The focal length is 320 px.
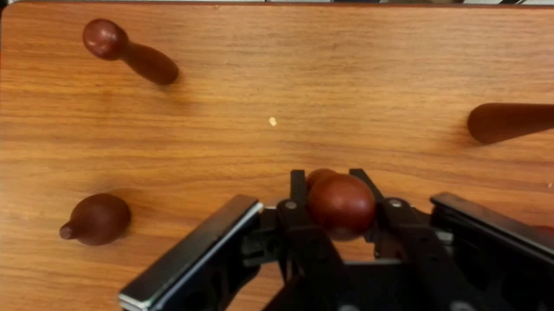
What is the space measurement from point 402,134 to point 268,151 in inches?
3.36

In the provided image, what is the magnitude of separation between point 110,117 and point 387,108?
7.16 inches

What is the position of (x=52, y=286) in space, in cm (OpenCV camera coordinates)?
(-15.4, 8.8, 21.6)

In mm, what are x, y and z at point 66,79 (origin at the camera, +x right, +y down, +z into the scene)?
(-144, -53, 215)

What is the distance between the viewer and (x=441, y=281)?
0.08 m

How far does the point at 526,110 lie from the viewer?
15.4cm

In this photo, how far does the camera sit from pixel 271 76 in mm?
206

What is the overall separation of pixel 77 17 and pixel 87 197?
0.401 feet

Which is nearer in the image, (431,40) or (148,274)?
(148,274)

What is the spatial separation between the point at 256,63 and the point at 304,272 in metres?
0.15

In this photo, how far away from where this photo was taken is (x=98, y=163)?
21.2cm

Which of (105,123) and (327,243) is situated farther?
(105,123)

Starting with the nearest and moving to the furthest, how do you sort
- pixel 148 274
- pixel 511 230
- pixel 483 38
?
pixel 148 274 < pixel 511 230 < pixel 483 38

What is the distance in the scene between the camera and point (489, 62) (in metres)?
0.20

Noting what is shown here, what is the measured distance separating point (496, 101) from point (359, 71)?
0.282 ft

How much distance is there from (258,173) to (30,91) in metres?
0.17

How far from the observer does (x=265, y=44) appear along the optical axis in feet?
0.68

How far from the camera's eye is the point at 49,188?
214 millimetres

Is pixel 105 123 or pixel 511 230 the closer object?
pixel 511 230

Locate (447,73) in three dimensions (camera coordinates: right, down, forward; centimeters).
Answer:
(10.5, -5.2, 19.8)

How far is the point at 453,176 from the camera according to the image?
0.654 feet

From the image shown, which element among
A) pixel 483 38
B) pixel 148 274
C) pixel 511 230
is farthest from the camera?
pixel 483 38

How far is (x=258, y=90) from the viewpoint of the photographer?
207 millimetres
